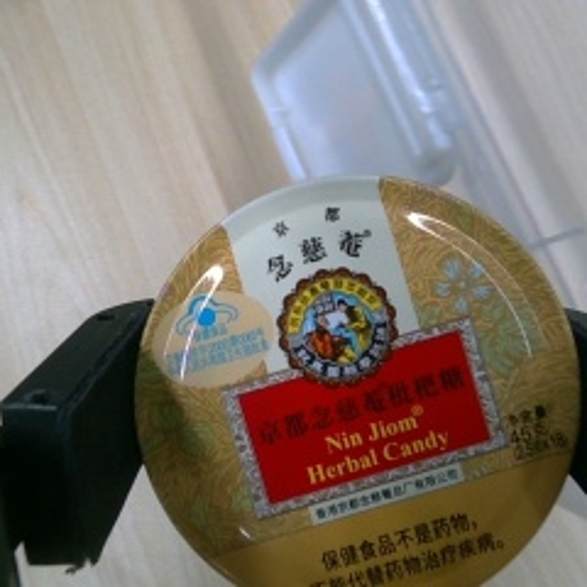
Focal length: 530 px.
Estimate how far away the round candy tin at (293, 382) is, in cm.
7.9
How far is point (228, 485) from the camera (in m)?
0.08
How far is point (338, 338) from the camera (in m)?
0.08
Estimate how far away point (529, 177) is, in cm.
23.4
